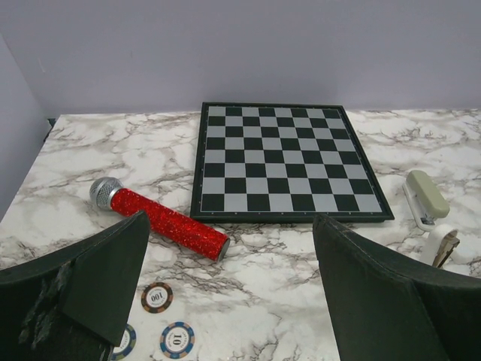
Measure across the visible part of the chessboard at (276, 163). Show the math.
Actual size: about 31.2 cm
Edge pixels: (196, 163), (368, 163)
Apparent size = 368 - 196 = 172 px
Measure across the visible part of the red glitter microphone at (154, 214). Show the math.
Actual size: about 22.4 cm
Edge pixels: (92, 186), (227, 248)
Apparent size = sqrt((227 - 92)^2 + (248 - 186)^2) = 149 px
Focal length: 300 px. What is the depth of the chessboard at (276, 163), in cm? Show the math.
Depth = focal length * actual size / apparent size = 300 * 31.2 / 172 = 54.4 cm
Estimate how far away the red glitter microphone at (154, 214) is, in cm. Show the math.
Depth = focal length * actual size / apparent size = 300 * 22.4 / 149 = 45.1 cm
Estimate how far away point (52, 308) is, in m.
0.074
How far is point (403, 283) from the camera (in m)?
0.067
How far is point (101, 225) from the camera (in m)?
0.447
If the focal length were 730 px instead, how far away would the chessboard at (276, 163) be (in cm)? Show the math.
Depth = focal length * actual size / apparent size = 730 * 31.2 / 172 = 132.4 cm
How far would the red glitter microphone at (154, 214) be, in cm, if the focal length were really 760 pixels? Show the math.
Depth = focal length * actual size / apparent size = 760 * 22.4 / 149 = 114.3 cm
